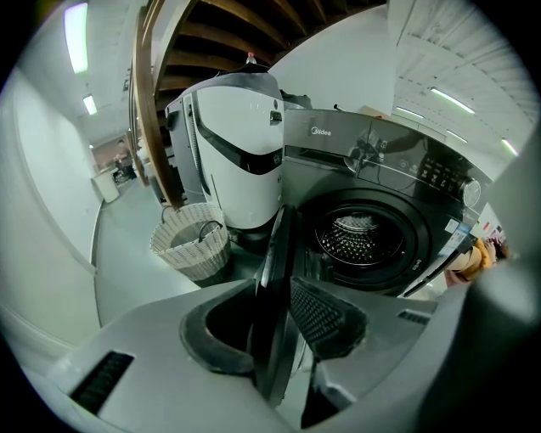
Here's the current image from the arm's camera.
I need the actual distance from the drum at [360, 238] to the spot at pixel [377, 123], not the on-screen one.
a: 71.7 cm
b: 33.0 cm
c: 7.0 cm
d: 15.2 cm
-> a: 71.7 cm
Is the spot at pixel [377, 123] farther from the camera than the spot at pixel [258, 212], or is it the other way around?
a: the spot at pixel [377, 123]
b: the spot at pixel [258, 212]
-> b: the spot at pixel [258, 212]
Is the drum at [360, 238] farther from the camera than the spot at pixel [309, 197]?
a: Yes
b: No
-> a: Yes
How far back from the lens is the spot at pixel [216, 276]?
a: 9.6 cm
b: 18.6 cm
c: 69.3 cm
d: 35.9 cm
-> c: 69.3 cm
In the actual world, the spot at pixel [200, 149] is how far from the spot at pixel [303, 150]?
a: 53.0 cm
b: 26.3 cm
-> a: 53.0 cm
